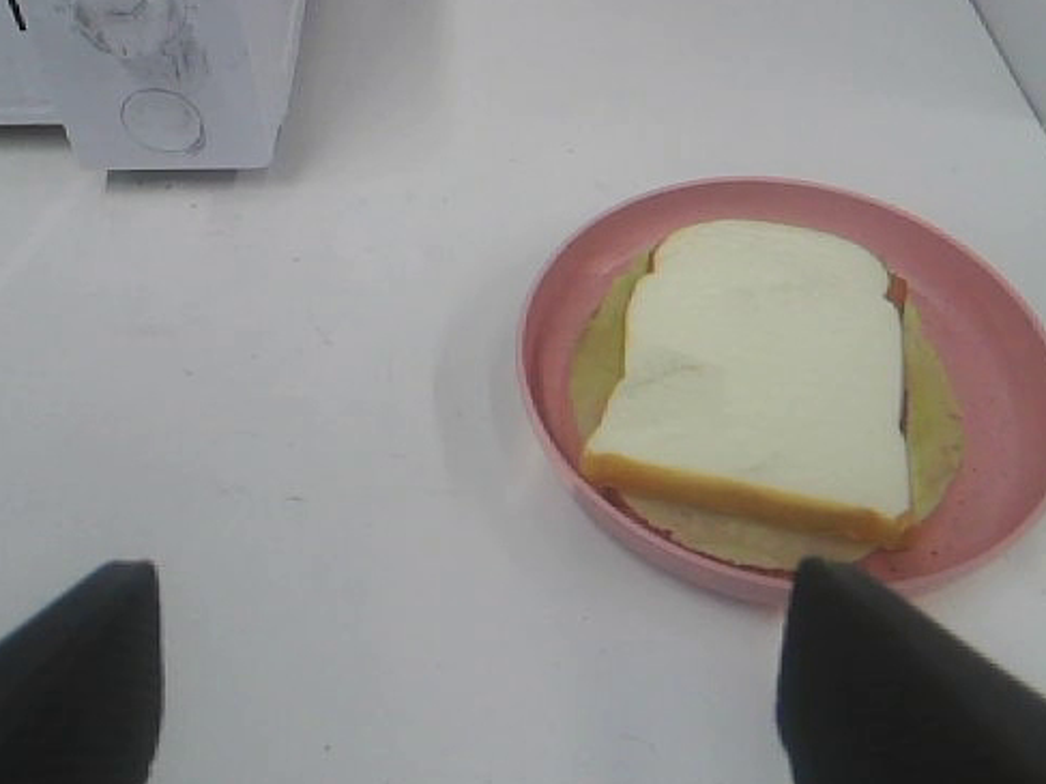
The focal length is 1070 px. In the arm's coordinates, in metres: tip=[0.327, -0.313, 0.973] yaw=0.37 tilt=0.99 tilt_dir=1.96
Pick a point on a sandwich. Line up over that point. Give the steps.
Sandwich: pixel (763, 372)
Spot straight below the gripper: below the picture
Offset right in the picture ≈ 0.106 m
Offset up in the picture ≈ 0.180 m
Picture right, in the arm's axes = (cos(yaw), sin(yaw)) = (cos(0.37), sin(0.37)) = (0.932, 0.362)
Picture up, in the arm's axes = (-sin(yaw), cos(yaw)) = (-0.362, 0.932)
Move = offset right × picture right + offset up × picture up = 0.106 × (0.932, 0.362) + 0.180 × (-0.362, 0.932) = (0.034, 0.206) m
Goal = tip + move = (0.327, -0.313) + (0.034, 0.206) = (0.361, -0.107) m
Distance to move = √(0.034² + 0.206²) = 0.209 m
Lined up to begin with (within 0.02 m)? 0.209 ≥ 0.02, so no
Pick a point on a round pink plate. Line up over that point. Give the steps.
Round pink plate: pixel (1014, 346)
Spot straight below the gripper: below the picture
Offset right in the picture ≈ 0.219 m
Offset up in the picture ≈ 0.213 m
Picture right, in the arm's axes = (cos(yaw), sin(yaw)) = (cos(0.37), sin(0.37)) = (0.932, 0.362)
Picture up, in the arm's axes = (-sin(yaw), cos(yaw)) = (-0.362, 0.932)
Move = offset right × picture right + offset up × picture up = 0.219 × (0.932, 0.362) + 0.213 × (-0.362, 0.932) = (0.127, 0.278) m
Goal = tip + move = (0.327, -0.313) + (0.127, 0.278) = (0.454, -0.035) m
Distance to move = √(0.127² + 0.278²) = 0.306 m
Lined up to begin with (within 0.02 m)? 0.306 ≥ 0.02, so no
